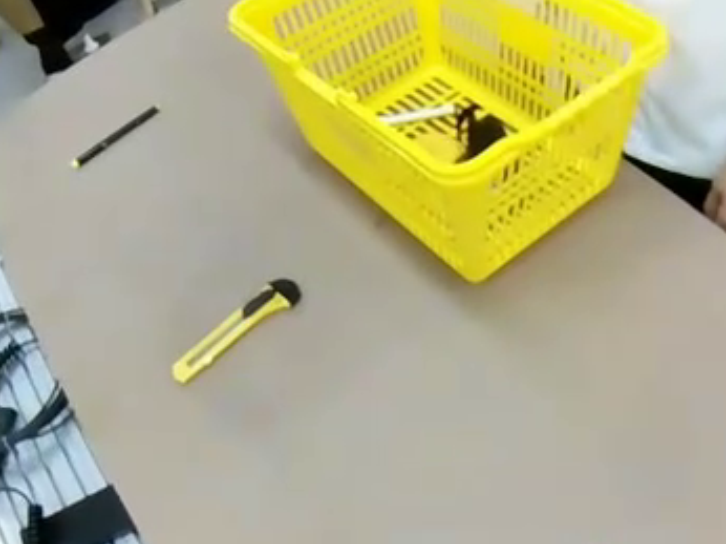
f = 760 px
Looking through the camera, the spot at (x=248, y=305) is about 721 millimetres away.
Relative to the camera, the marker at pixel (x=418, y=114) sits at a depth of 831 millimetres.
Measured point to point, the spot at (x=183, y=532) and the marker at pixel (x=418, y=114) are 499 millimetres apart.
